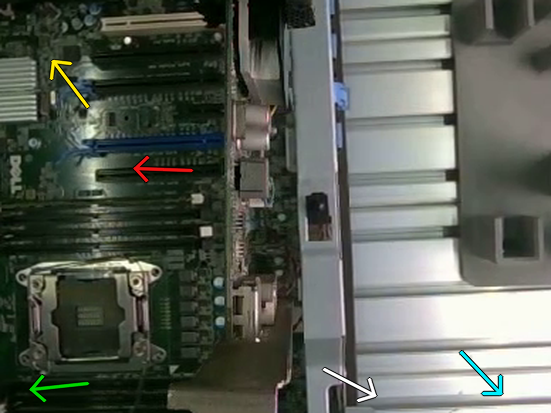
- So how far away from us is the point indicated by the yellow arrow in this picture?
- 38.5 centimeters
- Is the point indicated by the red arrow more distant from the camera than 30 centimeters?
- yep
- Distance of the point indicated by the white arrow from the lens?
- 39.9 centimeters
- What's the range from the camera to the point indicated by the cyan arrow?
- 39.6 centimeters
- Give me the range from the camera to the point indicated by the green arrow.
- 38.9 centimeters
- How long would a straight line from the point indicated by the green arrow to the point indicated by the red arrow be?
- 16.8 centimeters
